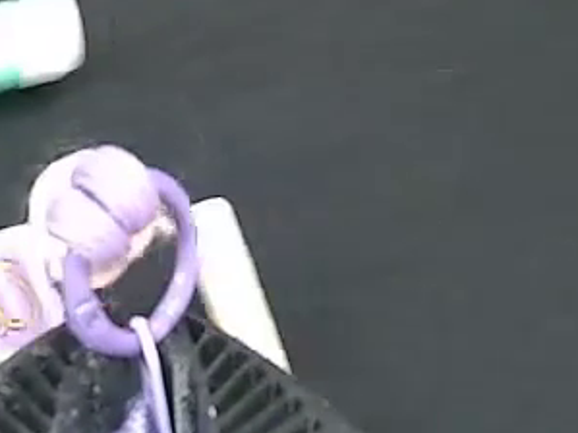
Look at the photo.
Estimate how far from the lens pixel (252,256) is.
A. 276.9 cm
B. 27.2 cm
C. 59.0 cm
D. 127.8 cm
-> B.
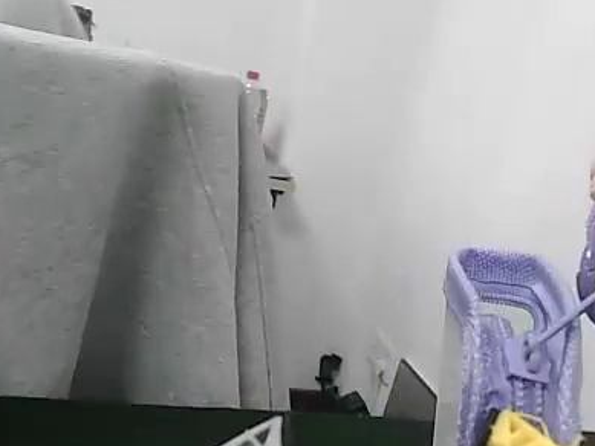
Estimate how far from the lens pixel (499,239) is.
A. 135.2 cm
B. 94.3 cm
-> A.
